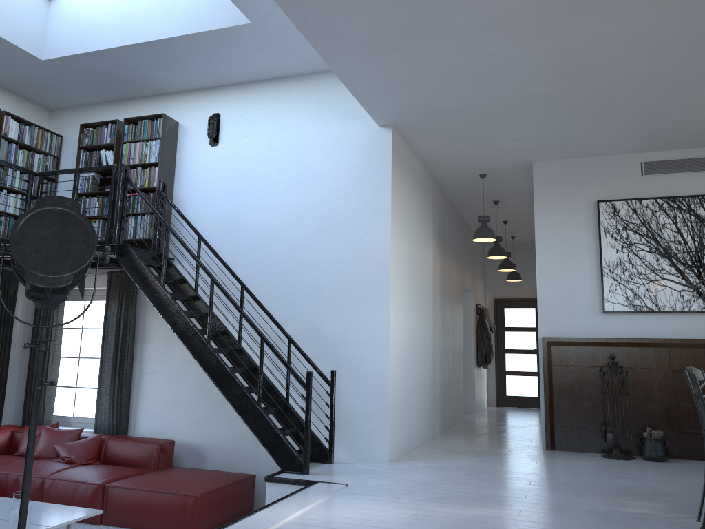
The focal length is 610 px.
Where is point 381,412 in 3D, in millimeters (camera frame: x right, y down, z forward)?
(277, 1635, 5771)

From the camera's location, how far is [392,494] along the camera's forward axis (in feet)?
14.4

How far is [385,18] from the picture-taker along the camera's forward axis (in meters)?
4.28

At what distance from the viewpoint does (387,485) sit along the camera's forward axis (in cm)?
467

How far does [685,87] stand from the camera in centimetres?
527

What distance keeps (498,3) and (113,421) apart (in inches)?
223

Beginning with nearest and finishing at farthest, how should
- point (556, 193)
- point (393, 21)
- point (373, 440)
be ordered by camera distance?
1. point (393, 21)
2. point (373, 440)
3. point (556, 193)

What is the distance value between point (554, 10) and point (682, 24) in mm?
952

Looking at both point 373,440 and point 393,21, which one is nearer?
point 393,21

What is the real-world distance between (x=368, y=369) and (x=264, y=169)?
2.45 meters

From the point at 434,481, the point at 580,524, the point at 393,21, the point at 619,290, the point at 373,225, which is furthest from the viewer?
the point at 619,290

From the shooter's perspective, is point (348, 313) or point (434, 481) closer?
point (434, 481)

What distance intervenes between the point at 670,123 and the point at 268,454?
5.19 metres

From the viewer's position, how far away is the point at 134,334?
681 cm

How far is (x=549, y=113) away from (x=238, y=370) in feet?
12.6

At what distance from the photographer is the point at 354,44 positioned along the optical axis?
466cm

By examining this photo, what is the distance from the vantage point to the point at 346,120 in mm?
6458

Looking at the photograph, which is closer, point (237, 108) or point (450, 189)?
point (237, 108)

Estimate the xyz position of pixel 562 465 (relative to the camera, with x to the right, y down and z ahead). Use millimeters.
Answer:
(1962, 2114, 5711)

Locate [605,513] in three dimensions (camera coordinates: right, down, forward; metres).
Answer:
(1.65, 1.78, 3.98)

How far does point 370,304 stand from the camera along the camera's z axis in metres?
6.00

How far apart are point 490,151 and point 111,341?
4790mm

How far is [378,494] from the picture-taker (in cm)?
437
